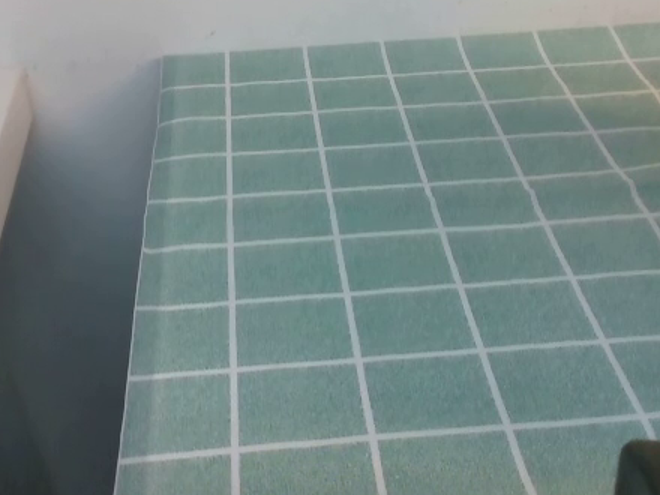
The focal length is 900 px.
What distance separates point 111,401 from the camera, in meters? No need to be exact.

0.77

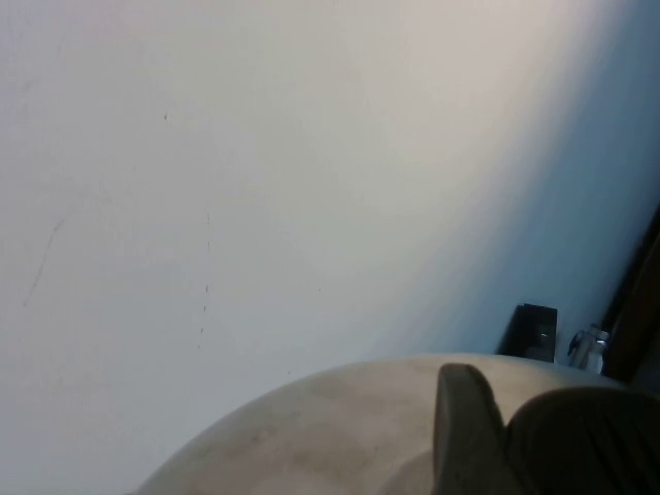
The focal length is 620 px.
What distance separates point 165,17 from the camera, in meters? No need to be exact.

0.38

